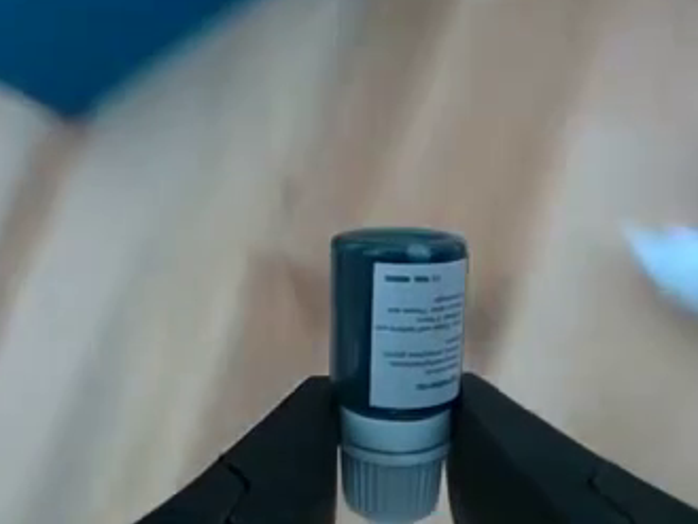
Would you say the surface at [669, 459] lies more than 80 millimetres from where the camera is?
yes
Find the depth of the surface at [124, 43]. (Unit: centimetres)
24.1 centimetres
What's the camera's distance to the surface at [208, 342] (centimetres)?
21.1 centimetres
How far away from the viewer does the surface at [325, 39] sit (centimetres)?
23.6 centimetres
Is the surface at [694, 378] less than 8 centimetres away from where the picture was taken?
no
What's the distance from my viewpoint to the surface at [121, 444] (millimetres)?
210 millimetres
